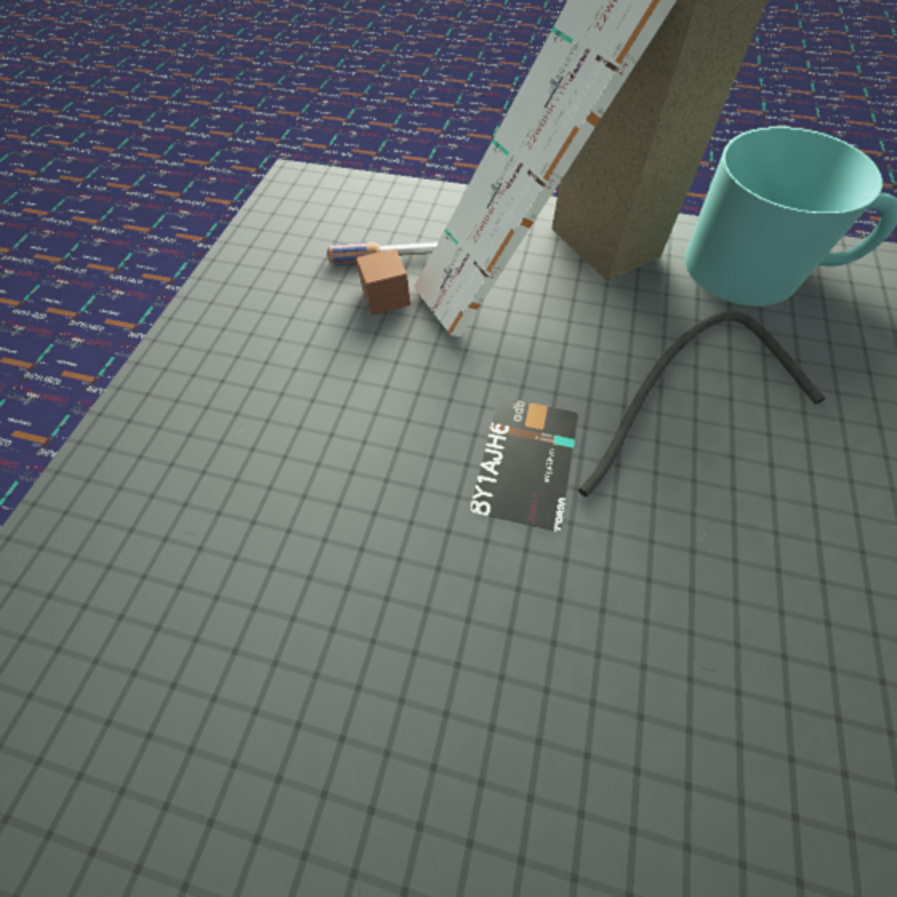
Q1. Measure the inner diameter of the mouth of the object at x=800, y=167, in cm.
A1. 9.5 centimeters

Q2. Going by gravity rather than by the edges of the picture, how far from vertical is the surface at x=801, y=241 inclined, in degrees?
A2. 4 degrees

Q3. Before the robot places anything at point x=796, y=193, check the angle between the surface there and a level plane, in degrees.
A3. 86 degrees

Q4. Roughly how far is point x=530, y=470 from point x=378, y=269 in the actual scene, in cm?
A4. 18.2 centimeters

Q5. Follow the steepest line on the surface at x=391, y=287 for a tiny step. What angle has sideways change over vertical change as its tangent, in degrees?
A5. 1 degree

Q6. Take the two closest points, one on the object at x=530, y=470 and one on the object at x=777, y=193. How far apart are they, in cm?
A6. 16.0 centimeters

